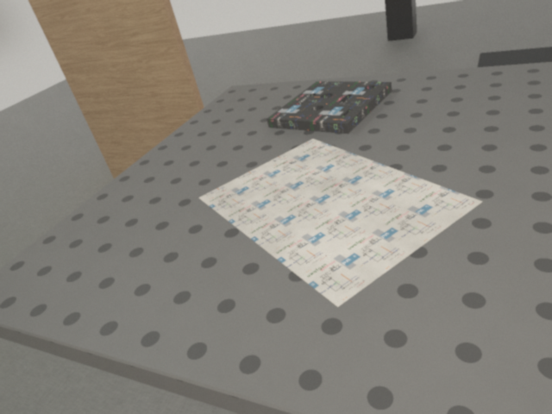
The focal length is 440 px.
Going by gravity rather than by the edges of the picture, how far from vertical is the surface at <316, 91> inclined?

89 deg

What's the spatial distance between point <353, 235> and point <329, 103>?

36 cm

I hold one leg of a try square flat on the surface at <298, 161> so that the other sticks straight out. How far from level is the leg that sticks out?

90 deg

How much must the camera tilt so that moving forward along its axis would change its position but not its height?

32 deg

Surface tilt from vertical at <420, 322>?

90 deg

